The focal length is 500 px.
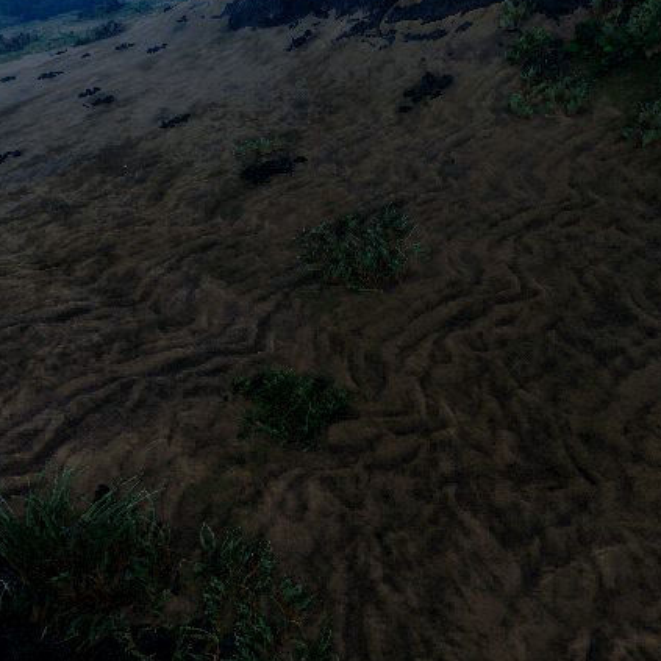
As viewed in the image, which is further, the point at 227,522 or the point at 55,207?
the point at 55,207

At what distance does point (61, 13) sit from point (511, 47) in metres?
44.5

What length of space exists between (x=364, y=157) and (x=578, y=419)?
14.7 feet

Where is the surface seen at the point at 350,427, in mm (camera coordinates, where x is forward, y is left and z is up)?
(2744, -121, -531)

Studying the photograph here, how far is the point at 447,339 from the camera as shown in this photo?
331 centimetres

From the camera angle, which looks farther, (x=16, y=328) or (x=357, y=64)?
(x=357, y=64)

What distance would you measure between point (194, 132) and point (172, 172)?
1.78m

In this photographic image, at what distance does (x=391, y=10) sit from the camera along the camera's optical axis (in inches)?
364

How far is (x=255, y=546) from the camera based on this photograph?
2.14 metres

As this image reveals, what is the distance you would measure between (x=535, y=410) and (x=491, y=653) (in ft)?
4.39

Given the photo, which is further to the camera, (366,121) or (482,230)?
(366,121)

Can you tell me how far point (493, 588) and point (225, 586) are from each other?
1038mm

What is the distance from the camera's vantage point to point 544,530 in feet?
6.97

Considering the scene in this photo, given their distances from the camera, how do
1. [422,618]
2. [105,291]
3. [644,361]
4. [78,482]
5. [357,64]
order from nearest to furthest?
[422,618], [78,482], [644,361], [105,291], [357,64]

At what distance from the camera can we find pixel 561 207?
4.29 m

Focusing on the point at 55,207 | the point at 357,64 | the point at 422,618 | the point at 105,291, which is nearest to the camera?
the point at 422,618

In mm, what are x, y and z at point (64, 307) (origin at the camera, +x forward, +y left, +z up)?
(4307, 2162, 194)

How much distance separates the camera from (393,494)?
7.72ft

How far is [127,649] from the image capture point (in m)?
1.67

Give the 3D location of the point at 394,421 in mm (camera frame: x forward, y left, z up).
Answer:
(2778, -368, -506)

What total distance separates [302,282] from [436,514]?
98.2 inches

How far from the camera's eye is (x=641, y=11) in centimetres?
527

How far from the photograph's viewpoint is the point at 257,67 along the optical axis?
36.0 ft
